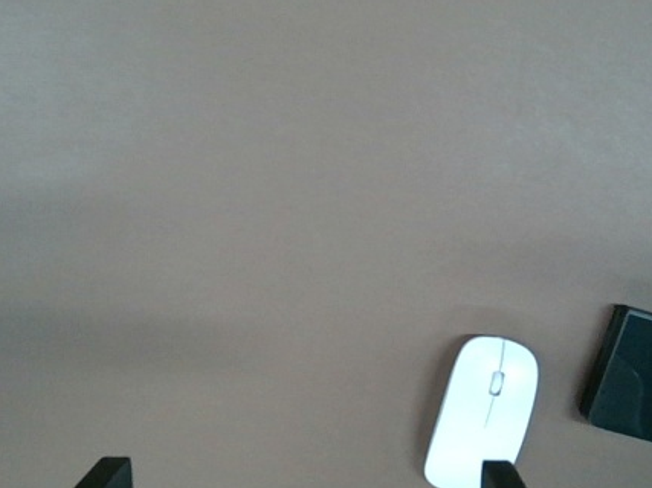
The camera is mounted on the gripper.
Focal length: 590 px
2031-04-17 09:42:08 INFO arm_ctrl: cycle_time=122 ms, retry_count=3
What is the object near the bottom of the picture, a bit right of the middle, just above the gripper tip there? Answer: It is a computer mouse with a scroll wheel.
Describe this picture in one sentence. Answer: A white computer mouse and a dark, boxy object cut off by the right edge sit on a plain greyish-brown surface, with dark gripper tips showing along the bottom.
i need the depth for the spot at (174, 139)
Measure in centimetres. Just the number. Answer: 37.3
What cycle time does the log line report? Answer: The log line reports a cycle time of 122 ms.
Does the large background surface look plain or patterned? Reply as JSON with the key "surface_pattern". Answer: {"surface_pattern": "plain"}
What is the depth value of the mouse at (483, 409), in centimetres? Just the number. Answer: 37.1
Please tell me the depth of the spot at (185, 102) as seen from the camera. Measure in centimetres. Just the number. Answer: 37.0
